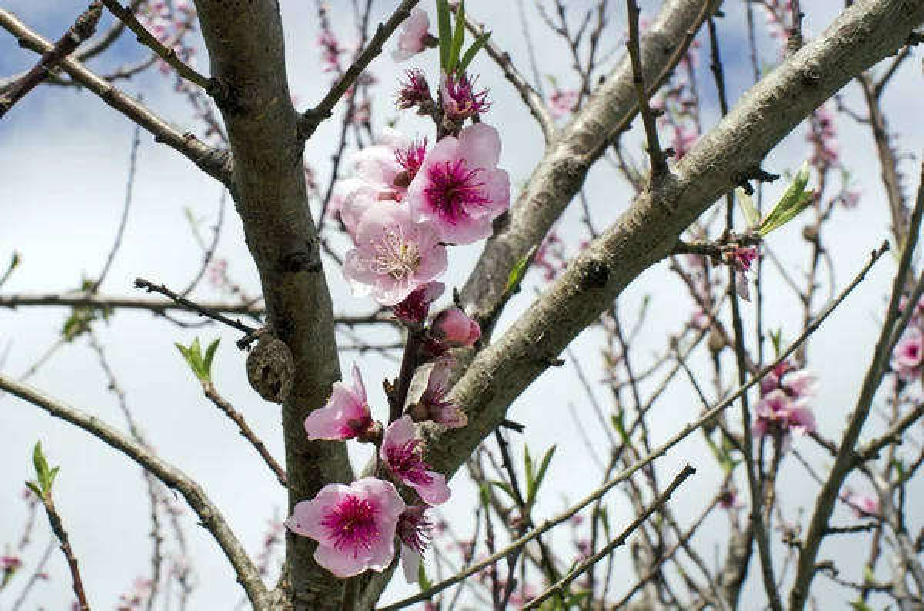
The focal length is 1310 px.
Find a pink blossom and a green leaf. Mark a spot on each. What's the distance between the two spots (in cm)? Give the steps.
Pink blossom: pixel (462, 185), depth ~ 38.4 cm
Green leaf: pixel (789, 203), depth ~ 49.7 cm
Offset in the image plane ~ 12.4 cm
Depth offset = 49.7 - 38.4 = 11.3 cm
Straight-line distance = sqrt(offset in the image plane**2 + depth offset**2) = sqrt(12.4**2 + 11.3**2) = 16.8 cm
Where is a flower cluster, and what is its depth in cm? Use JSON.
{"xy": [373, 499], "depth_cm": 38.0}
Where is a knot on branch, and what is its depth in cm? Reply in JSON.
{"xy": [270, 368], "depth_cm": 39.2}
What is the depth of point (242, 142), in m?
0.39
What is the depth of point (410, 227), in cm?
38.2
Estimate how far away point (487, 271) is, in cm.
61.0
